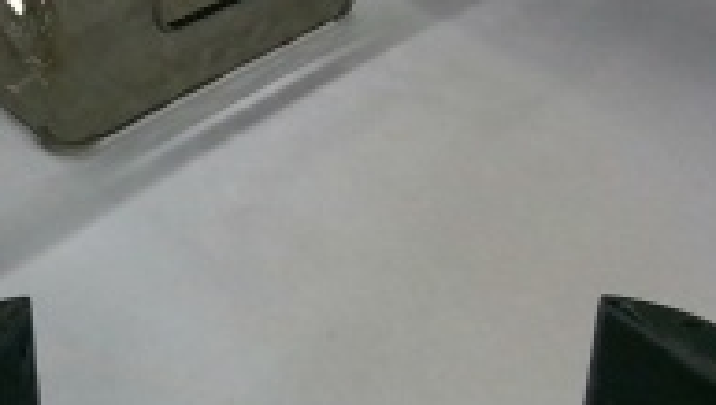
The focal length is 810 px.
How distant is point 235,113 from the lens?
27.0 cm

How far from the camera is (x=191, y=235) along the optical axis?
225 millimetres

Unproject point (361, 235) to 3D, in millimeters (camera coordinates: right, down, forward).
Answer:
(0, 10, 243)

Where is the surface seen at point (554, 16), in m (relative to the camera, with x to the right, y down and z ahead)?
(0.083, -0.079, 0.375)

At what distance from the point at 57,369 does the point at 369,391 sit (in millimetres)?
77

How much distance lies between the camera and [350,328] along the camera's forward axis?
216 mm

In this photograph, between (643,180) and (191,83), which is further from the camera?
(643,180)

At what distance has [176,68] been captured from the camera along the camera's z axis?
0.831 ft

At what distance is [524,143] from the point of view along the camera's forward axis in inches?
11.80

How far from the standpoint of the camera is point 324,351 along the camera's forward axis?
20.8 centimetres

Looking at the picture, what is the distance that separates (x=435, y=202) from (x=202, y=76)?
87mm

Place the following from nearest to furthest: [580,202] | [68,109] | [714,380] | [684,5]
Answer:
[714,380] → [68,109] → [580,202] → [684,5]

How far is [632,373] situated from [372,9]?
10.55 inches

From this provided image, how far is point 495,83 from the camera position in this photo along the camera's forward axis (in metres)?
0.324

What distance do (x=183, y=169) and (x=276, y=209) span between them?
0.032 meters

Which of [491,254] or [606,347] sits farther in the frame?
[491,254]

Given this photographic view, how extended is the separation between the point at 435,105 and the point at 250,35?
7.2 cm

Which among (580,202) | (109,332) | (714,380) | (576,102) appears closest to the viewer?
(714,380)

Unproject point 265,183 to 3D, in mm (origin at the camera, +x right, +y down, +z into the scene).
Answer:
(-29, -5, 249)

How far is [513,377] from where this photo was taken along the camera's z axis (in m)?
0.219

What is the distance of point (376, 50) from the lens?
0.320 m

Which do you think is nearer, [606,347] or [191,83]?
[606,347]

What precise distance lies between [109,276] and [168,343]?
0.027 m
